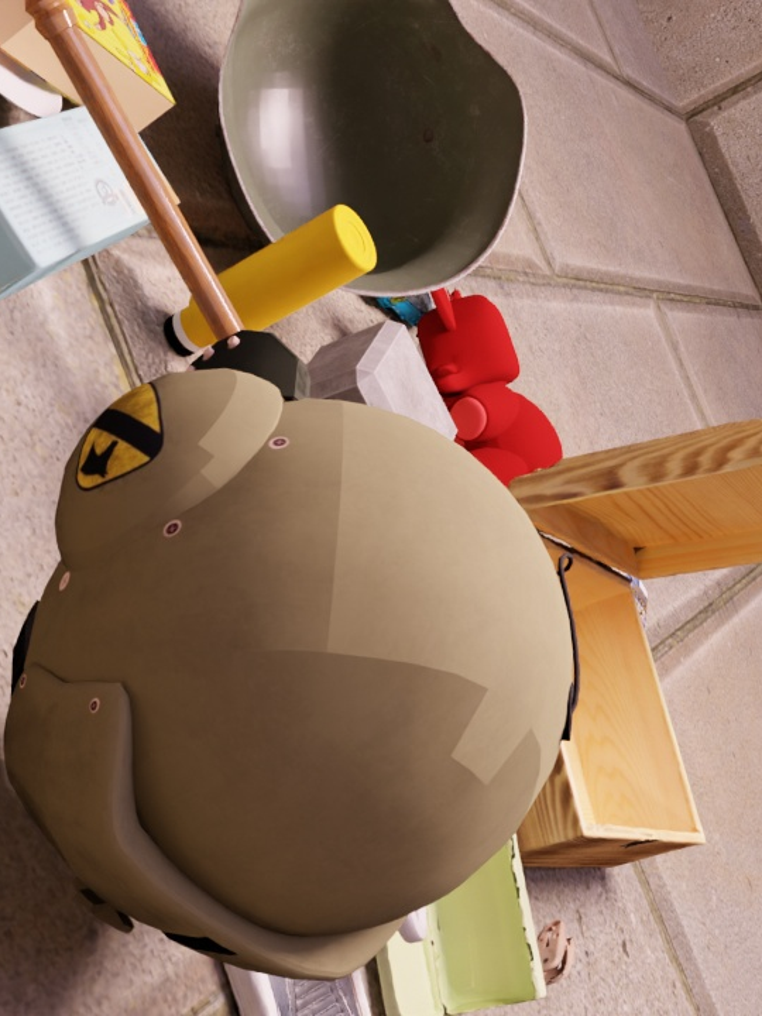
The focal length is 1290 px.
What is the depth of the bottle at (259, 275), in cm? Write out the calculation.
Edge pixels: (168, 342), (369, 231)
Actual size ≈ 14.3 cm
Apparent size = √((369 - 168)² + (342 - 231)²) = 230 px
Depth = focal length × actual size / apparent size = 1290 × 14.3 / 230 = 80.2 cm
